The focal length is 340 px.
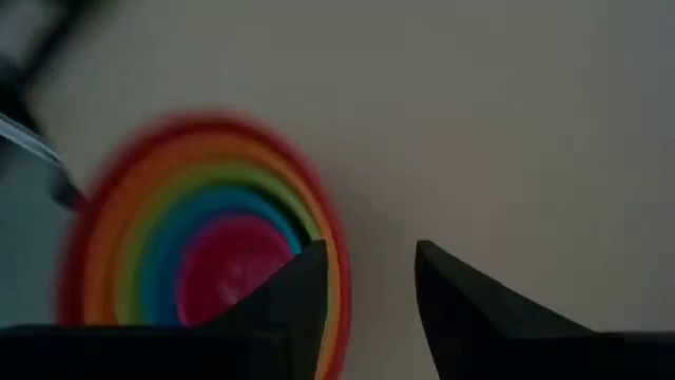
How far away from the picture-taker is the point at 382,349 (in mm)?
285

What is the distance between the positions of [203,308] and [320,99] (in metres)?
0.219

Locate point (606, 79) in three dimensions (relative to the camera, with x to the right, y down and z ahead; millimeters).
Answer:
(199, -83, 253)

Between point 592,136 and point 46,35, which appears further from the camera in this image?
point 46,35

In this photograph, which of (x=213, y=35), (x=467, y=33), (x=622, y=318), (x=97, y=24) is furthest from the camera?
(x=97, y=24)

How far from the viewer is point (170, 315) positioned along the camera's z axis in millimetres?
295

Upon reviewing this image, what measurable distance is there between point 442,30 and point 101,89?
1.462ft

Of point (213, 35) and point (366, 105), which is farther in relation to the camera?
point (213, 35)

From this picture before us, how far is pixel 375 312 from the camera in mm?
292

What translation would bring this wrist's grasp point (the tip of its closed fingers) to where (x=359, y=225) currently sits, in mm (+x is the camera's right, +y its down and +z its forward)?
(7, 11, 198)

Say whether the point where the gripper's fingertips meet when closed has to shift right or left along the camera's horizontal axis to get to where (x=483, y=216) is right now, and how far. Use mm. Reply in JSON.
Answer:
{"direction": "right", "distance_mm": 103}

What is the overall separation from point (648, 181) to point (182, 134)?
33.9 centimetres

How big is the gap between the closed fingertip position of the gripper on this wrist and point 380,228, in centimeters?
19.3

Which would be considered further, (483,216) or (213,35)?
(213,35)

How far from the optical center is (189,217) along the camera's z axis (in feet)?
0.946

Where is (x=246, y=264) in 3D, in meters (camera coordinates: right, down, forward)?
(-0.075, 0.059, 0.279)

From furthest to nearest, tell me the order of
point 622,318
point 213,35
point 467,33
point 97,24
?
1. point 97,24
2. point 213,35
3. point 467,33
4. point 622,318

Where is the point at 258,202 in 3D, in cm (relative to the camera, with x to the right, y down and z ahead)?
(-6.2, 0.8, 26.6)

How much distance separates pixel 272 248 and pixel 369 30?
22.5cm

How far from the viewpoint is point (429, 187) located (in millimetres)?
290

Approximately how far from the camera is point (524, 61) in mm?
276

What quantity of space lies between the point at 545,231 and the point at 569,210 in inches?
0.87

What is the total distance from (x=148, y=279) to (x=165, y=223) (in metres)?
0.052

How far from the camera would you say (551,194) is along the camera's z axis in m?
0.256

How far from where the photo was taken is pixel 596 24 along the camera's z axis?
260mm

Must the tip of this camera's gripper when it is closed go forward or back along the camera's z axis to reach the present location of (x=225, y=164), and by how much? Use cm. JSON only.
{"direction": "forward", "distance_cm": 15.7}

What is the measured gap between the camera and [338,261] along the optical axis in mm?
200
